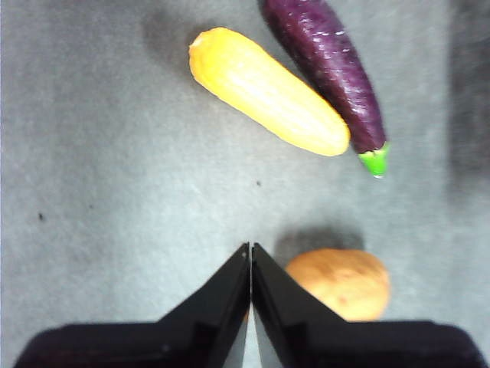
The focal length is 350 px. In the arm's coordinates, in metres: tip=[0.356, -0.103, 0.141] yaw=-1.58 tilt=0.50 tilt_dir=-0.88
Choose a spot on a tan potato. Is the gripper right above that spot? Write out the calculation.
Tan potato: at (347, 279)
Where the gripper would land: (182, 214)
Offset right in the image ≈ 0.108 m
Offset up in the image ≈ -0.048 m
Image right, in the arm's axes = (cos(yaw), sin(yaw)) = (cos(-1.58), sin(-1.58)) = (-0.009, -1.000)
Image up, in the arm's axes = (-sin(yaw), cos(yaw)) = (1.000, -0.009)
Move = offset right × image right + offset up × image up = 0.108 × (-0.009, -1.000) + (-0.048) × (1.000, -0.009) = (-0.049, -0.108) m
New position = tip + move = (0.356, -0.103) + (-0.049, -0.108) = (0.307, -0.211) m
Length of the move = √((-0.049)² + (-0.108)²) = 0.119 m
Lined up (within 0.02 m)? 0.119 ≥ 0.02, so no
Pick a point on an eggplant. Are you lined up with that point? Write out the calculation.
Eggplant: at (307, 27)
Where the gripper would land: (182, 214)
Offset right in the image ≈ 0.078 m
Offset up in the image ≈ 0.127 m
Image right, in the arm's axes = (cos(yaw), sin(yaw)) = (cos(-1.58), sin(-1.58)) = (-0.009, -1.000)
Image up, in the arm's axes = (-sin(yaw), cos(yaw)) = (1.000, -0.009)
Move = offset right × image right + offset up × image up = 0.078 × (-0.009, -1.000) + 0.127 × (1.000, -0.009) = (0.126, -0.079) m
New position = tip + move = (0.356, -0.103) + (0.126, -0.079) = (0.482, -0.182) m
Length of the move = √(0.126² + (-0.079)²) = 0.149 m
Lined up (within 0.02 m)? 0.149 ≥ 0.02, so no
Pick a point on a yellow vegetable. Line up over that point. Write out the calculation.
Yellow vegetable: at (232, 67)
Where the gripper would land: (182, 214)
Offset right in the image ≈ 0.023 m
Offset up in the image ≈ 0.095 m
Image right, in the arm's axes = (cos(yaw), sin(yaw)) = (cos(-1.58), sin(-1.58)) = (-0.009, -1.000)
Image up, in the arm's axes = (-sin(yaw), cos(yaw)) = (1.000, -0.009)
Move = offset right × image right + offset up × image up = 0.023 × (-0.009, -1.000) + 0.095 × (1.000, -0.009) = (0.095, -0.024) m
New position = tip + move = (0.356, -0.103) + (0.095, -0.024) = (0.451, -0.127) m
Length of the move = √(0.095² + (-0.024)²) = 0.098 m
Already lined up (within 0.02 m)? 0.098 ≥ 0.02, so no
